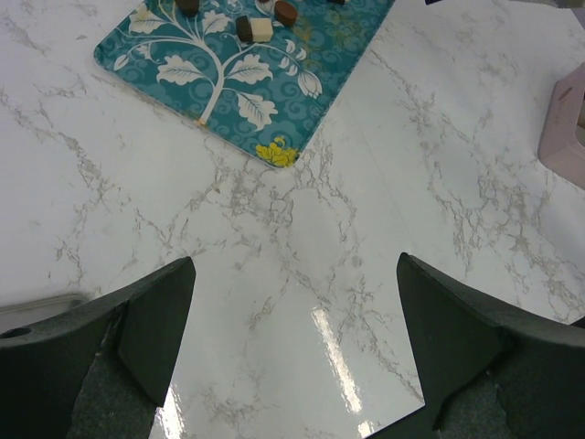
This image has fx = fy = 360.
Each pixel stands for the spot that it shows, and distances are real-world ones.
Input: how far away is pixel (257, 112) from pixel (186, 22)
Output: 15.4 centimeters
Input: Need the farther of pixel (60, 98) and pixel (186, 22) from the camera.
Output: Pixel (186, 22)
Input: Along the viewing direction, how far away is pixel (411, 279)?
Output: 12.9 centimeters
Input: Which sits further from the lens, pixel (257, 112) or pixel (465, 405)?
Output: Pixel (257, 112)
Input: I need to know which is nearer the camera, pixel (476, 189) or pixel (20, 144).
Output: Pixel (20, 144)
